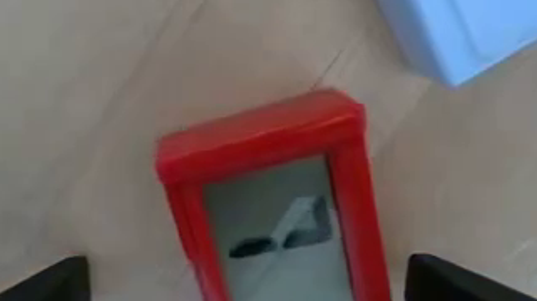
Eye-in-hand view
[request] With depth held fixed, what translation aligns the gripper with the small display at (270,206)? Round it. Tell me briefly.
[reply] Correction is 0.00 metres to the right and 0.02 metres up.
